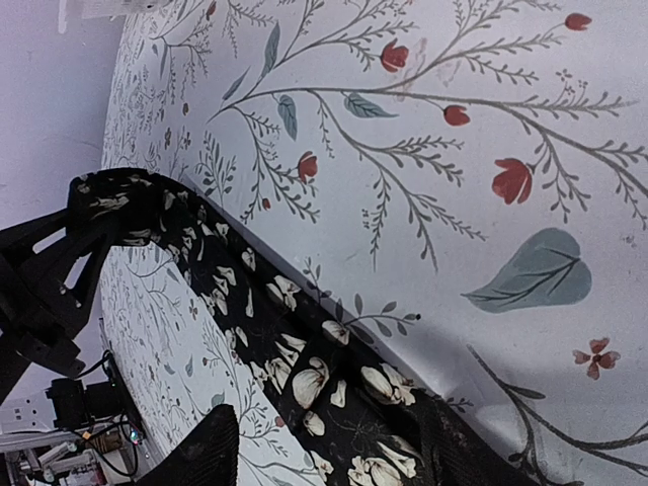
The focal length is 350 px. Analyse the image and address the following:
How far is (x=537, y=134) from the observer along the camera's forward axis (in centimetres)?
7.2

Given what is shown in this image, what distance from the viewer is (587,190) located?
0.210 ft

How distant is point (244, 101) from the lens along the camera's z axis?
163 millimetres

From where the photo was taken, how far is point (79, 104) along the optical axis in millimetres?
506

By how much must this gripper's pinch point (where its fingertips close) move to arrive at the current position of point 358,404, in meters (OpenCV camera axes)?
(0.010, 0.003, 0.014)

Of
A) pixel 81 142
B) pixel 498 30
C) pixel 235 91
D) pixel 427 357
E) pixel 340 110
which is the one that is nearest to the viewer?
pixel 498 30

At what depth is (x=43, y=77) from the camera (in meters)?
0.439

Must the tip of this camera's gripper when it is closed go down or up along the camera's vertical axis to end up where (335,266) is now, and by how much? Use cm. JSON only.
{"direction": "up", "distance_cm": 4.3}

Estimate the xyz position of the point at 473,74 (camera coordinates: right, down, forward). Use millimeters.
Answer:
(41, -46, 82)

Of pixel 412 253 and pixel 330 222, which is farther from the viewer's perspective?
pixel 330 222

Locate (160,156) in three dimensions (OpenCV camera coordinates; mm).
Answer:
(-138, -70, 262)

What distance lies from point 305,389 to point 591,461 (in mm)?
97

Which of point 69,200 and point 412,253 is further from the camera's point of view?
point 69,200

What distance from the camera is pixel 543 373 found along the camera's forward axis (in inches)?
2.85

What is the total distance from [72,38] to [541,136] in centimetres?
74.1

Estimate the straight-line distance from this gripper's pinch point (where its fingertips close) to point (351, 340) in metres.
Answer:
0.029

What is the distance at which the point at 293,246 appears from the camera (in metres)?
0.140

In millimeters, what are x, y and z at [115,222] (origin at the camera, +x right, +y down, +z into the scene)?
(-135, -12, 194)

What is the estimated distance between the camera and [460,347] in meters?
0.090

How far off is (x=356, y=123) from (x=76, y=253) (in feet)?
0.566

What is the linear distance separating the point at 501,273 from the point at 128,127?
1.404 ft

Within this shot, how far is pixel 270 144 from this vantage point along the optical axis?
0.486 ft

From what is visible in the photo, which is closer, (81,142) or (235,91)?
(235,91)

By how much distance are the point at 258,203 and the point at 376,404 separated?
0.100 m

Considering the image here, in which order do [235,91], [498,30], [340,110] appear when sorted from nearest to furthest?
[498,30]
[340,110]
[235,91]

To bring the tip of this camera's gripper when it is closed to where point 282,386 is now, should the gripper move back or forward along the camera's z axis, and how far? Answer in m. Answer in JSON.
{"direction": "forward", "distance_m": 0.038}

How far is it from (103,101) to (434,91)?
26.66 inches
